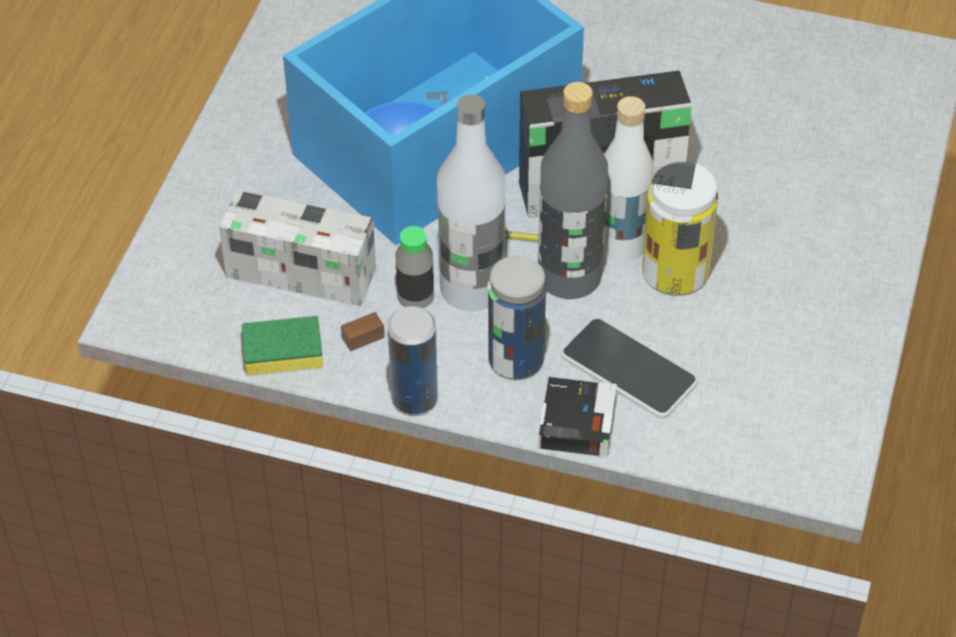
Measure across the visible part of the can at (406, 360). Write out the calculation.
Physical size ≈ 5.1 cm
Edges: (389, 361), (436, 360)
Size in pixels = √((436 - 389)² + (361 - 360)²) = 47 px
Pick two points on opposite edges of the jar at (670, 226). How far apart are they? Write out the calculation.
Physical size ≈ 7.8 cm
Edges: (645, 223), (713, 232)
Size in pixels = √((713 - 645)² + (232 - 223)²) = 69 px
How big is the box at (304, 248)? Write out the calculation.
Physical size ≈ 18.3 cm
Edges: (220, 231), (375, 263)
Size in pixels = √((375 - 220)² + (263 - 231)²) = 158 px
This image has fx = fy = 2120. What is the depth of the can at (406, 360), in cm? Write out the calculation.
Distance from the camera = focal length · physical size / size in pixels = 2120 · 5.1 / 47 = 230.0 cm
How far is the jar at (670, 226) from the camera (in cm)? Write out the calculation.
Distance from the camera = focal length · physical size / size in pixels = 2120 · 7.8 / 69 = 239.7 cm
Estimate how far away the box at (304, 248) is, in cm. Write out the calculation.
Distance from the camera = focal length · physical size / size in pixels = 2120 · 18.3 / 158 = 245.5 cm
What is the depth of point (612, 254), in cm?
251.0
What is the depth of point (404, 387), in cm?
233.5
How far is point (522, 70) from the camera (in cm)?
249.6
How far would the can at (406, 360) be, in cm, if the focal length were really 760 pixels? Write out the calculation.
Distance from the camera = focal length · physical size / size in pixels = 760 · 5.1 / 47 = 82.5 cm
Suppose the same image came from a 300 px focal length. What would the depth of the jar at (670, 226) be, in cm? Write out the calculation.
Distance from the camera = focal length · physical size / size in pixels = 300 · 7.8 / 69 = 33.9 cm
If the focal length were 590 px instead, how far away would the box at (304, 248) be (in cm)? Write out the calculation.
Distance from the camera = focal length · physical size / size in pixels = 590 · 18.3 / 158 = 68.3 cm
